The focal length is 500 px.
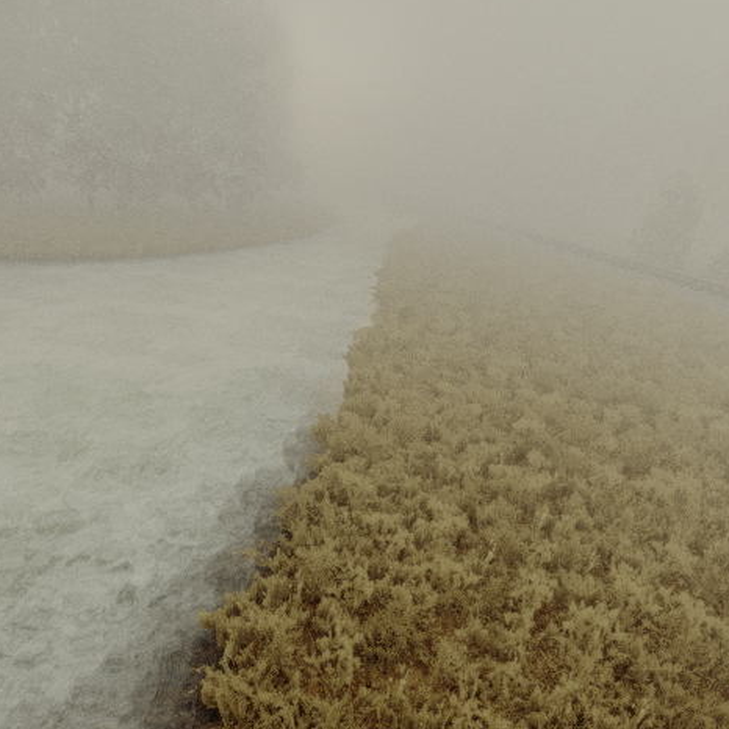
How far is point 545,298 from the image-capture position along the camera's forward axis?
811 inches

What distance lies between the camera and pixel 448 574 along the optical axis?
588 cm

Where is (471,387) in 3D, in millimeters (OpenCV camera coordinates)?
(2486, 554, 11556)

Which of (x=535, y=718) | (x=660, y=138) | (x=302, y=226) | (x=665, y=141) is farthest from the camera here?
(x=665, y=141)

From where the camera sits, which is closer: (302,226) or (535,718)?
(535,718)

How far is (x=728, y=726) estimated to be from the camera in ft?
14.8

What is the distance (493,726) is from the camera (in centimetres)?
424

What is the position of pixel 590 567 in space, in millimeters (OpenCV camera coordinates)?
(2967, 2668, 6404)

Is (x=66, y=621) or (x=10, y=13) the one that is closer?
(x=66, y=621)

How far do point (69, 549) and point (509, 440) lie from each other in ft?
23.5

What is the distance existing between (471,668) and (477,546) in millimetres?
2111

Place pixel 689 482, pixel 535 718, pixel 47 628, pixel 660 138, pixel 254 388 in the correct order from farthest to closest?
1. pixel 660 138
2. pixel 254 388
3. pixel 689 482
4. pixel 47 628
5. pixel 535 718

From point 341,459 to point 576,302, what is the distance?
50.7 feet

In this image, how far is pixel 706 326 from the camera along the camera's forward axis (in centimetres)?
1786

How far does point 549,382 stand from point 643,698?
768cm

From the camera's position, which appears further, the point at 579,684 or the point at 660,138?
the point at 660,138

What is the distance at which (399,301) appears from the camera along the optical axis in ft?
58.1

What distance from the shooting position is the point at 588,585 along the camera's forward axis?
20.0 feet

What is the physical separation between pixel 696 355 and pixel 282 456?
13.7 meters

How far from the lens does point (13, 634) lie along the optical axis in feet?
17.8

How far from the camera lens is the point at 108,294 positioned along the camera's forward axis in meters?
18.5

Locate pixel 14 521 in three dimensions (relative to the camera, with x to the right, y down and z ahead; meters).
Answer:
(-5.07, 2.30, 7.18)
